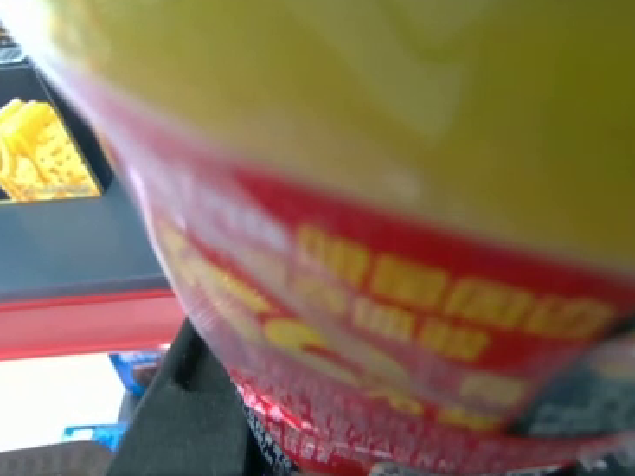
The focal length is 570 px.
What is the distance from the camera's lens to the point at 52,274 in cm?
35.8

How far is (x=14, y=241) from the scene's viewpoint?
381 mm

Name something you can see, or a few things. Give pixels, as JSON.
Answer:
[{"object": "red instant-noodle cup", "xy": [466, 331]}]

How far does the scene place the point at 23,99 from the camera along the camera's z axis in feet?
1.138

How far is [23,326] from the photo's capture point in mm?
357

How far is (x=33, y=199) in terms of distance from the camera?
1.327ft

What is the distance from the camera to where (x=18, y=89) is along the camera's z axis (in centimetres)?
34.2

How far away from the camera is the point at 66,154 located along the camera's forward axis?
37.6 cm

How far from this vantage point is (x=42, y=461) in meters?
0.325
